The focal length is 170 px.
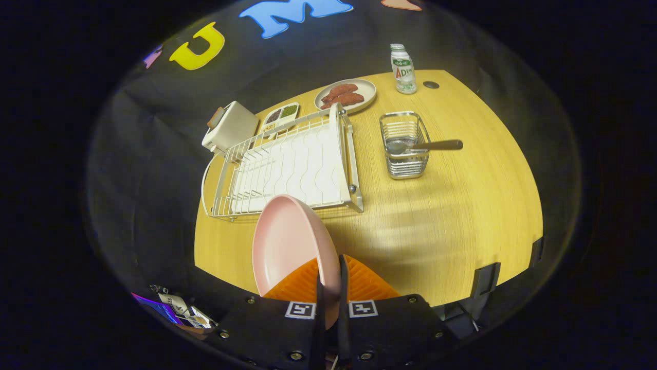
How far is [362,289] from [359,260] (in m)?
0.203

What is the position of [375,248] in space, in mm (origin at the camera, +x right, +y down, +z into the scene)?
(82, 127, 266)

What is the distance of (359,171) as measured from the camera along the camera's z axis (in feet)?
1.159

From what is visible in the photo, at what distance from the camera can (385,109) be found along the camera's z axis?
1.290ft

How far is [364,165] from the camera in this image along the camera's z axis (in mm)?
354

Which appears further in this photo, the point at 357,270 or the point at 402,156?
the point at 402,156

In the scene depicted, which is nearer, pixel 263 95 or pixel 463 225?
pixel 463 225

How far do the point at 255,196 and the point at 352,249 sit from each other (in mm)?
301

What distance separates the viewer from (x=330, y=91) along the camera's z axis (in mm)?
494

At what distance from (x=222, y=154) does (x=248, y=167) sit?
0.128 m

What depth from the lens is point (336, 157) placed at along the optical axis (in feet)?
0.763

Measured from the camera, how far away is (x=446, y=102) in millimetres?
326

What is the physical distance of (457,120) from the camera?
0.972 feet

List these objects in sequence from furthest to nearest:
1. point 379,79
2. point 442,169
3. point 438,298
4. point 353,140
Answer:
1. point 379,79
2. point 353,140
3. point 442,169
4. point 438,298

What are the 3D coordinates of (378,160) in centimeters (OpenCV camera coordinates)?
(10.6, -6.0, 34.6)

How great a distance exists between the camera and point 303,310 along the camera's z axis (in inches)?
2.31

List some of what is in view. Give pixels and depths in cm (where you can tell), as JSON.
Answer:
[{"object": "dish rack", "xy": [287, 164], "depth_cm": 42.6}, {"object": "spoon", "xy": [431, 145]}, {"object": "pink plate", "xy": [287, 241]}, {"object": "small bottle", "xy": [403, 68]}]

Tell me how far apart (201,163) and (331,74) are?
3.017 feet
